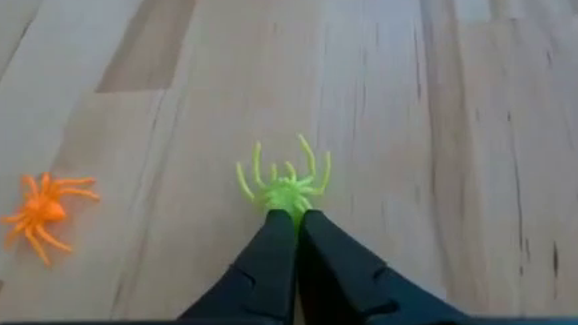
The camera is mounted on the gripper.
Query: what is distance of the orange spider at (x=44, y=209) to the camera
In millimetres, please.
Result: 123 mm
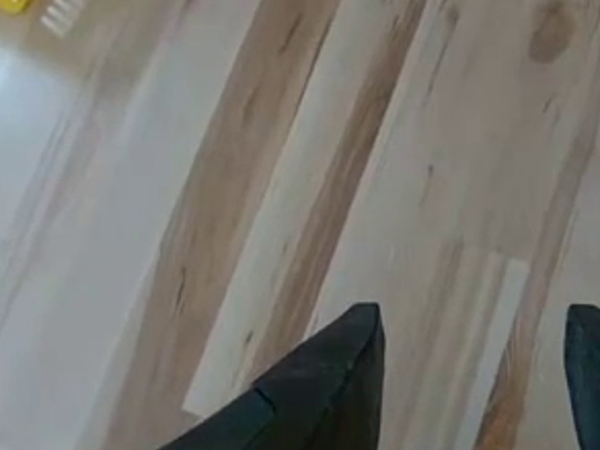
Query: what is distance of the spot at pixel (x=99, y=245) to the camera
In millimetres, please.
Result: 358 mm
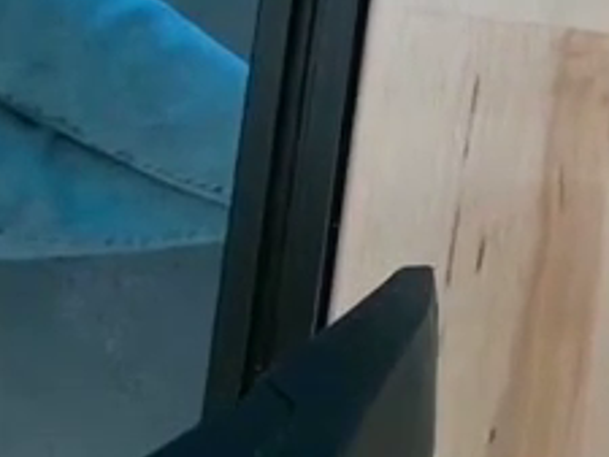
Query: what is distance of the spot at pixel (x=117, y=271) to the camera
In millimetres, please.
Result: 1120 mm
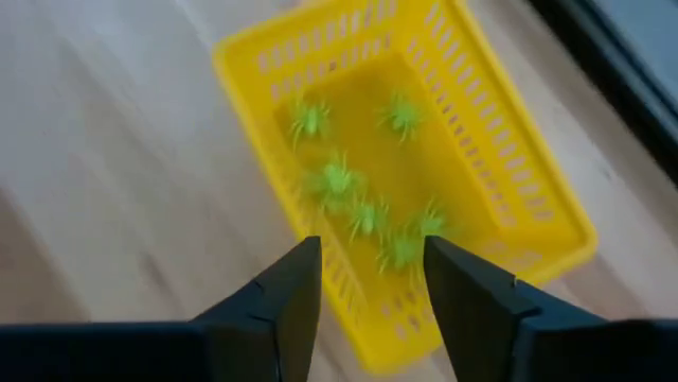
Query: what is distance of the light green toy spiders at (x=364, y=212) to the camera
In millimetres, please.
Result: 195 mm
